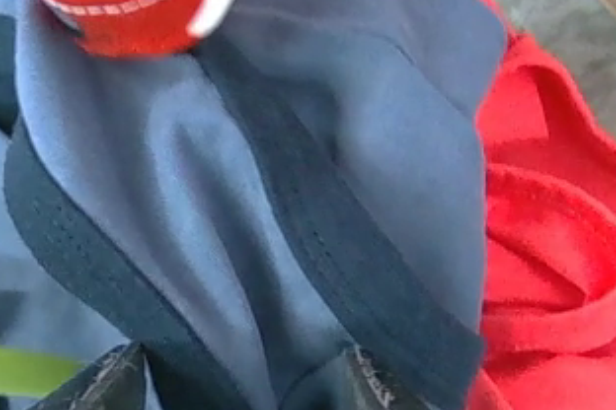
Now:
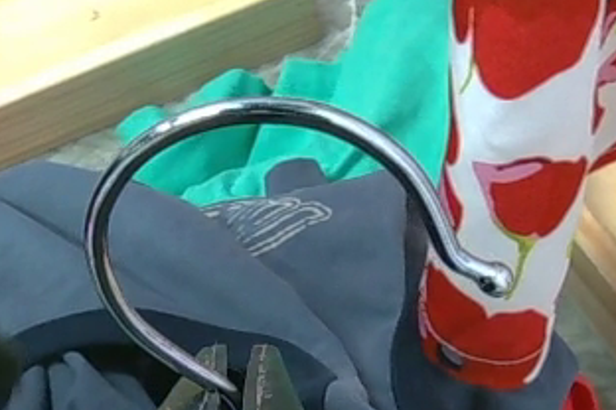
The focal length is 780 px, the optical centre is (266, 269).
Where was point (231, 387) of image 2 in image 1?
on the gripper
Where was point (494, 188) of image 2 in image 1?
out of view
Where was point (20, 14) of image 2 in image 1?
out of view
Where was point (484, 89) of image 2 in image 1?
out of view
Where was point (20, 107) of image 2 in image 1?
out of view
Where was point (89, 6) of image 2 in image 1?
out of view
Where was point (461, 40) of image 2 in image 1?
out of view
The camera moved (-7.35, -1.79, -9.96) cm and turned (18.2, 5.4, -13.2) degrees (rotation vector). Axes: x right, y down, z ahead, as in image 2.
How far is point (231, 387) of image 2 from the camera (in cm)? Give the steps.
Same point in image 1: it moves with the camera, so can't triangulate
Depth ≈ 11.9 cm
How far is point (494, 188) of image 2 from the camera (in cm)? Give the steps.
Same point in image 1: out of view, so can't triangulate
Depth ≈ 18.4 cm
